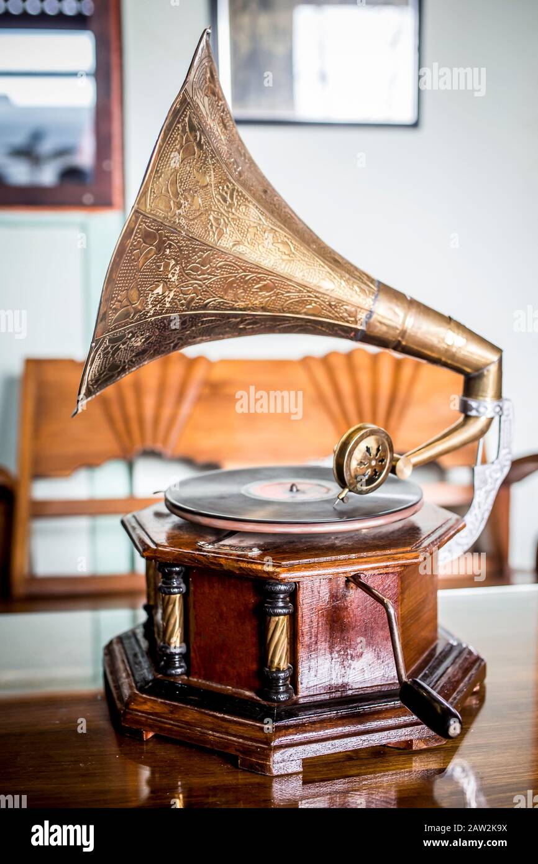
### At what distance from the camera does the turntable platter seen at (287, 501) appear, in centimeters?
It's about 120.8 cm away.

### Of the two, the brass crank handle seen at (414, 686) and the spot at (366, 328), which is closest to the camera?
It's the brass crank handle seen at (414, 686).

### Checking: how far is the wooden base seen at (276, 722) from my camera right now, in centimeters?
Somewhere near 105.4 cm.

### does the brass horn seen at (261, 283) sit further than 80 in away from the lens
no

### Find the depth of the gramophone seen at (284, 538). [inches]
Roughly 43.8 in.

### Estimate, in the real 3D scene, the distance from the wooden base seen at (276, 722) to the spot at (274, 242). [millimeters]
Somewhere around 476 mm.

